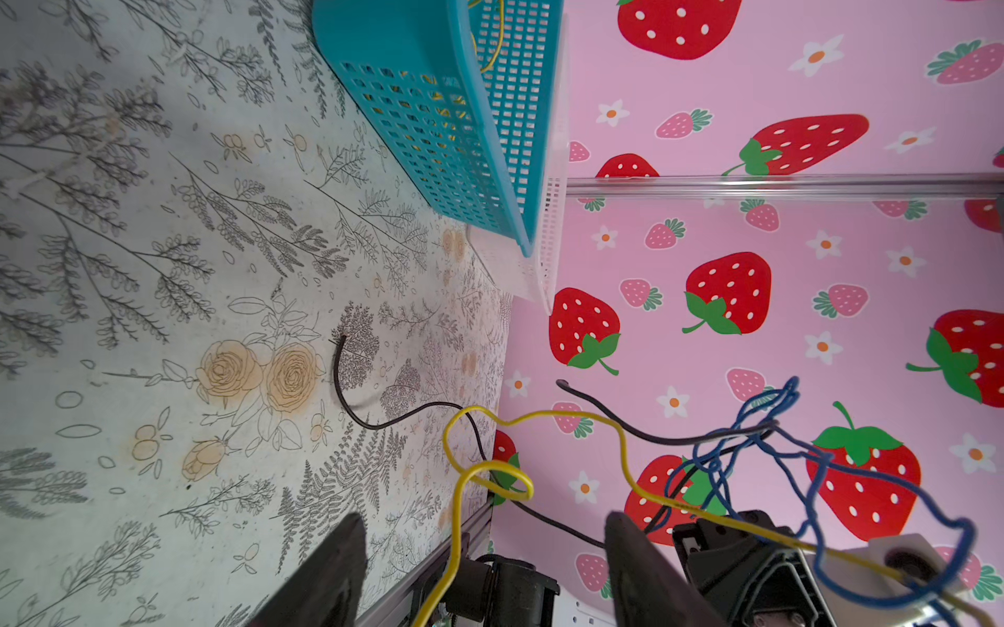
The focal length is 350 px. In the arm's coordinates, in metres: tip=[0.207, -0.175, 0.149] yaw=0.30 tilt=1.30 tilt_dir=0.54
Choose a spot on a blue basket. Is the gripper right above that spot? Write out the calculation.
Blue basket: pixel (458, 120)
Spot straight below the gripper: (114, 450)
Offset right in the picture ≈ 0.138 m
Offset up in the picture ≈ 0.135 m
Picture right, in the arm's axes = (cos(yaw), sin(yaw)) = (cos(0.30), sin(0.30)) = (0.955, 0.296)
Picture up, in the arm's axes = (-sin(yaw), cos(yaw)) = (-0.296, 0.955)
Move = offset right · picture right + offset up · picture up = 0.138 · (0.955, 0.296) + 0.135 · (-0.296, 0.955) = (0.092, 0.170) m
Goal = tip + move = (0.207, -0.175) + (0.092, 0.170) = (0.299, -0.005) m
Distance to move = √(0.092² + 0.170²) = 0.193 m
Lined up (within 0.02 m)? 0.193 ≥ 0.02, so no
